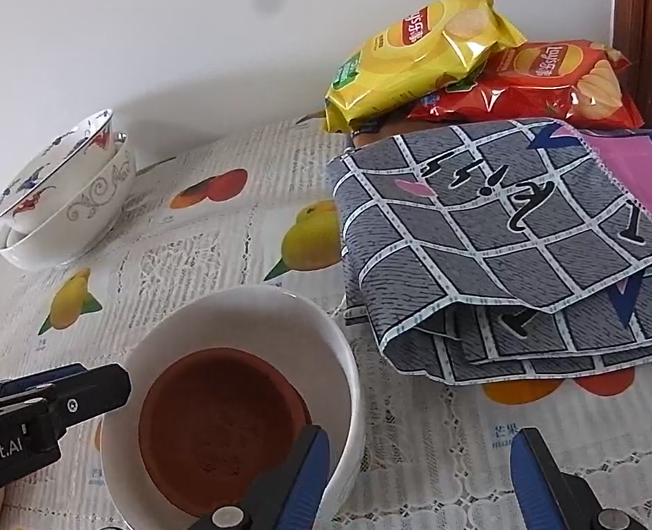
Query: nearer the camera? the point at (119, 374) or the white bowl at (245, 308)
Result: The point at (119, 374) is the nearer one.
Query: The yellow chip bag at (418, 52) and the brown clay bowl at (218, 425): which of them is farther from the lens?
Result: My answer is the yellow chip bag.
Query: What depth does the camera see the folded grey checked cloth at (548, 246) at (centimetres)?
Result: 20.8 centimetres.
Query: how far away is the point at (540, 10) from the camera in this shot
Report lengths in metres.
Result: About 0.396 metres from the camera.
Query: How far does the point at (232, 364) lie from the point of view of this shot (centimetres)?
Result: About 17.8 centimetres.
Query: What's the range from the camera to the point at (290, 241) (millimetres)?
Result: About 309 millimetres.
